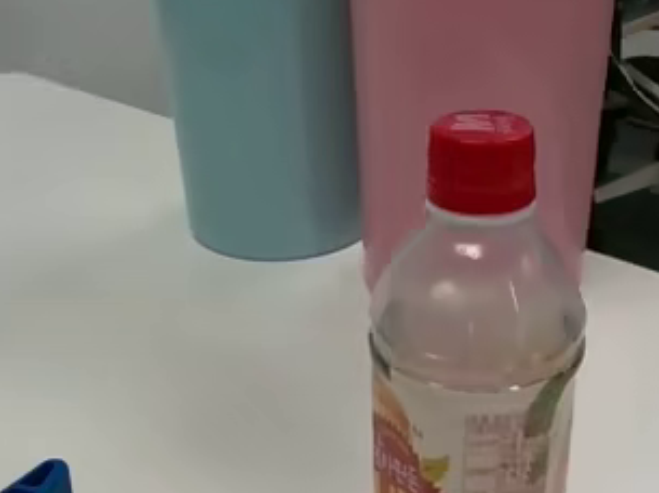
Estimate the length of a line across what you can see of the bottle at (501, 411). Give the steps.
True size: about 6.3 cm
Opposite edges: (372, 411), (571, 411)
Size in the image = 571 - 372 = 199 px
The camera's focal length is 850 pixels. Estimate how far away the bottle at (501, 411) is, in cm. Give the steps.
Distance from the camera = focal length * true size / size in the image = 850 * 6.3 / 199 = 26.9 cm
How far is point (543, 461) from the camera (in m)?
0.261
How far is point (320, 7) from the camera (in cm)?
54.7
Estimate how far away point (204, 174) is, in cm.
60.4
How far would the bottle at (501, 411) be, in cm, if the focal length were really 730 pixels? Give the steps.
Distance from the camera = focal length * true size / size in the image = 730 * 6.3 / 199 = 23.1 cm
